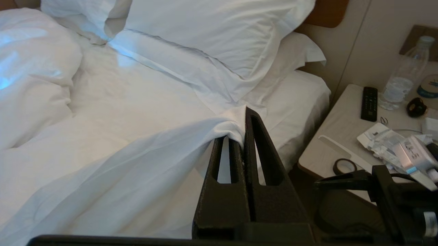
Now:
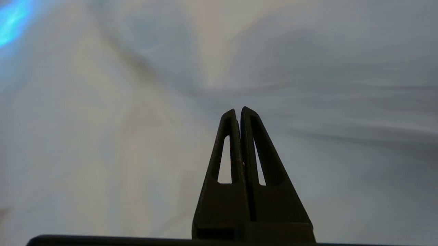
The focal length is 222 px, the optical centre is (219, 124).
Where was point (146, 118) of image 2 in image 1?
out of view
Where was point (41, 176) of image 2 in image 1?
out of view
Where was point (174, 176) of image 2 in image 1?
out of view
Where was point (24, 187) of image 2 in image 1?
out of view
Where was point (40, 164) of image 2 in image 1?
out of view
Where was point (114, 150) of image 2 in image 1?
out of view
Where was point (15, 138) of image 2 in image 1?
out of view
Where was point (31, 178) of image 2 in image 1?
out of view
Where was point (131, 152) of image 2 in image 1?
out of view
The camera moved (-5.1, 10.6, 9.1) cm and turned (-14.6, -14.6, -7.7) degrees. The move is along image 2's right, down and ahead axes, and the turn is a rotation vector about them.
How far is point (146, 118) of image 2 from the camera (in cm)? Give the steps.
Same point in image 1: out of view, so can't triangulate
Depth by eye ≈ 34.6 cm
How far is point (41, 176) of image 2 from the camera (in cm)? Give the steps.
Same point in image 1: out of view, so can't triangulate
Depth by eye ≈ 31.3 cm
